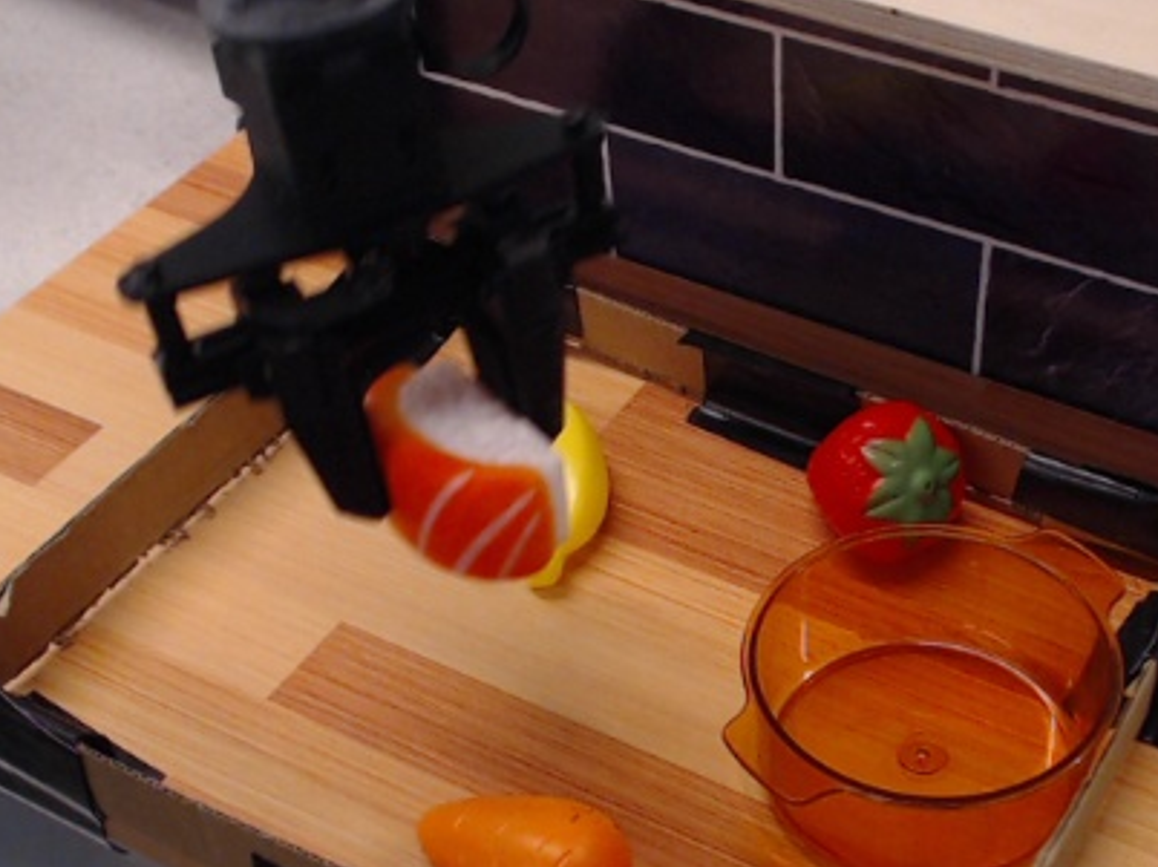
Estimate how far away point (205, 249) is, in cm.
33.8
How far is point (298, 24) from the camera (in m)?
0.30
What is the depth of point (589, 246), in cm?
37.6
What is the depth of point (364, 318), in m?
0.36
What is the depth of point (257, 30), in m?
0.30
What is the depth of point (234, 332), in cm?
34.9
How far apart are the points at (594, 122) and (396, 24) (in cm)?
5.3
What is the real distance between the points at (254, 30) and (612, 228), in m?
0.09
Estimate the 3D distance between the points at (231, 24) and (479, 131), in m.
0.07
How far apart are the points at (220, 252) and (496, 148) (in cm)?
5.9
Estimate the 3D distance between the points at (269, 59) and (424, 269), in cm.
5.8
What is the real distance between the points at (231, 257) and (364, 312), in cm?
3.1
